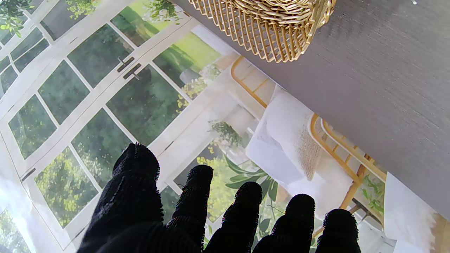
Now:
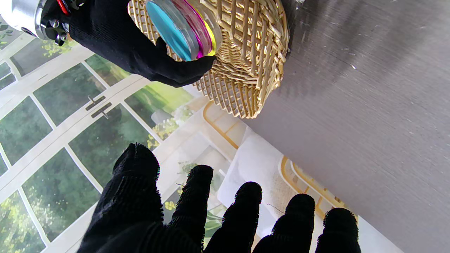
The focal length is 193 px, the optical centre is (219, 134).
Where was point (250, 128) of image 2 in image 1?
[280, 85]
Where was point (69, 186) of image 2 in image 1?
[111, 142]
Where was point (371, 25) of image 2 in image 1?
out of view
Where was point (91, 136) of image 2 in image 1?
[125, 97]
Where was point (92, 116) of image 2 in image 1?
[124, 78]
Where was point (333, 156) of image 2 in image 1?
[371, 109]
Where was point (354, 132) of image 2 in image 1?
[401, 80]
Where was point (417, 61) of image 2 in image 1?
out of view
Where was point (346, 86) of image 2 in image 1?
[402, 26]
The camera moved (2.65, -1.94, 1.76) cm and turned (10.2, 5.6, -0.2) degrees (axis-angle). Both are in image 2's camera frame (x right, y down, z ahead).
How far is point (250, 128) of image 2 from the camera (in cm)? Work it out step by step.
In image 1: (280, 85)
Lens distortion: small
With the camera's turn undone = (280, 85) rotated by (-10.2, -5.6, 0.2) degrees = (258, 121)
Disparity in x = 258 - 250 = 8 px, too small to triangulate
Depth by eye ≈ 56.9 cm
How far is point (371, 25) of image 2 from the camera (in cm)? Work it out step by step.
In image 1: out of view, so can't triangulate
Depth by eye ≈ 13.9 cm
